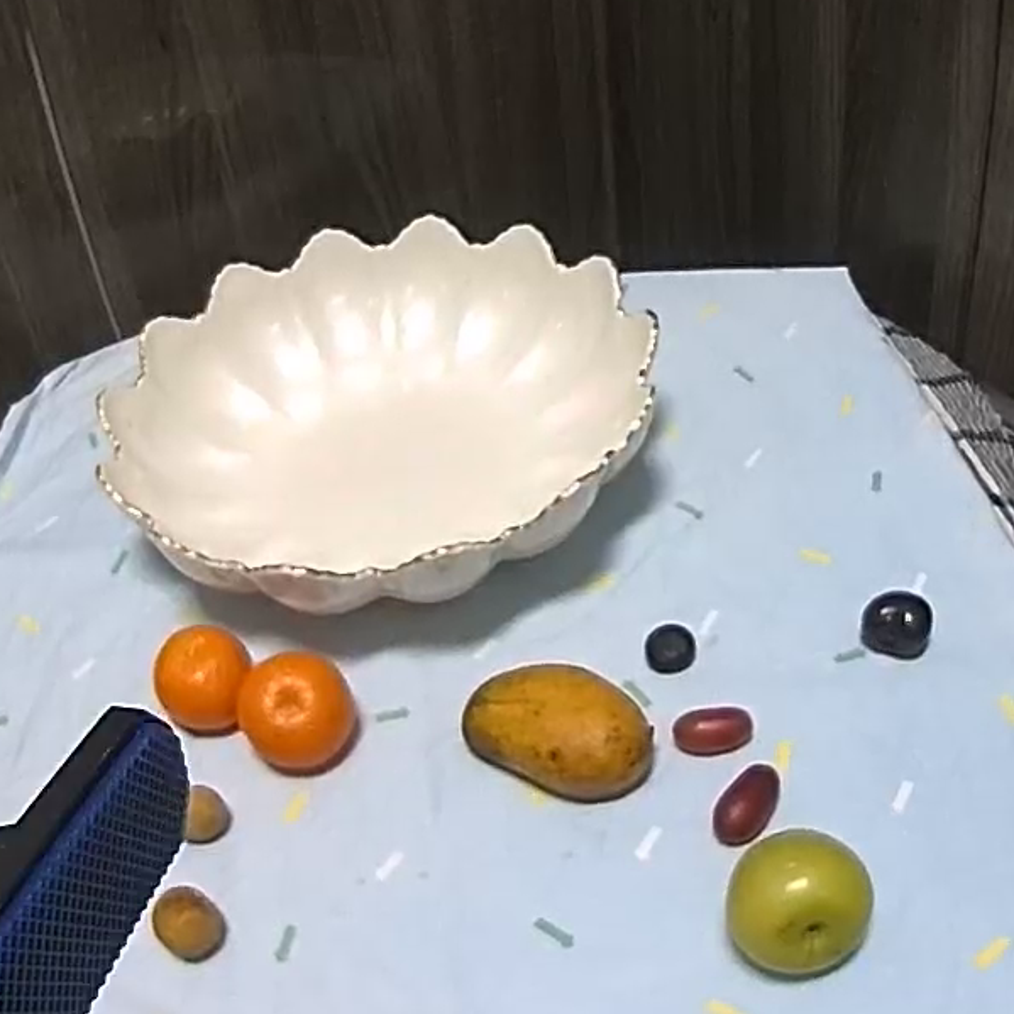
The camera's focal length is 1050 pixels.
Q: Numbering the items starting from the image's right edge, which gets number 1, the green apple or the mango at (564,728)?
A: the green apple
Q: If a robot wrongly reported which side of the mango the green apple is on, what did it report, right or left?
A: left
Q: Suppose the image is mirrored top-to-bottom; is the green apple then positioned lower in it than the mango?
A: no
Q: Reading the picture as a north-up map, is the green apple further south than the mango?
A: yes
